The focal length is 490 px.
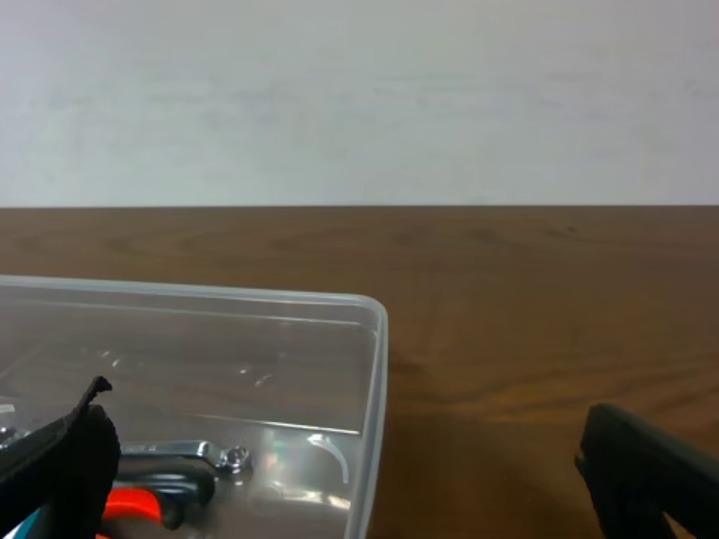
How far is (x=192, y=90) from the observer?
1.845ft

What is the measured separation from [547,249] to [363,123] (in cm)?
25.0

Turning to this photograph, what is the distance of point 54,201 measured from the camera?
0.651 m

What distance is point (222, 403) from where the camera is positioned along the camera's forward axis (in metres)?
0.328

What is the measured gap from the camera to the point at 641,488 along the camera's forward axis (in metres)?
0.078

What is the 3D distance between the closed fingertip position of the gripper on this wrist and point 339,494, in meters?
0.201

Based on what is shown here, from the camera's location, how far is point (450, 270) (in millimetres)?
481

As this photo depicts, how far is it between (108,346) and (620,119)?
1.832 feet

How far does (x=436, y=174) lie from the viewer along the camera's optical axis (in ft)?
1.956

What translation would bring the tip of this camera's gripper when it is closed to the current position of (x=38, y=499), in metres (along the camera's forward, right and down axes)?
(-0.023, -0.046, 0.001)

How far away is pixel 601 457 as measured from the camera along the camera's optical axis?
90 millimetres

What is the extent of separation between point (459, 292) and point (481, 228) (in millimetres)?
139

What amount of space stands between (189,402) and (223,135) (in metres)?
0.365

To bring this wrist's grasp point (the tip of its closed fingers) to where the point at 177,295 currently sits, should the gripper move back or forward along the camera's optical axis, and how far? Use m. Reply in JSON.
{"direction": "forward", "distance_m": 0.183}

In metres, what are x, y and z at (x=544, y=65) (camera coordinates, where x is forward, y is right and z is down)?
(0.525, 0.199, -0.220)

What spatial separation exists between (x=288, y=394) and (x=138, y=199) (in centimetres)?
45.0

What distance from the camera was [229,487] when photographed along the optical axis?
0.911ft

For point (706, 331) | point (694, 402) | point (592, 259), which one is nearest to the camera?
point (694, 402)

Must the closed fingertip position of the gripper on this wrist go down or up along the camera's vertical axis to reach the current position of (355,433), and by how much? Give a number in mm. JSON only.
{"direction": "down", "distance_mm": 70}

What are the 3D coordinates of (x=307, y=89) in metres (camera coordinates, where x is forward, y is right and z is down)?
(0.554, -0.059, -0.207)

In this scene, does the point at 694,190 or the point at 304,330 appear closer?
the point at 304,330

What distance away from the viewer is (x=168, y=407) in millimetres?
332

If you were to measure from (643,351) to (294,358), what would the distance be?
0.870ft

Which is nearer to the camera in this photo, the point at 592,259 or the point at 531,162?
the point at 592,259

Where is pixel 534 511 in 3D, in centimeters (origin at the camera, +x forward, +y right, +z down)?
(26.3, 9.4, 13.0)

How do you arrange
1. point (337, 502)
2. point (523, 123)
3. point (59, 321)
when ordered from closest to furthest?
point (337, 502) < point (59, 321) < point (523, 123)
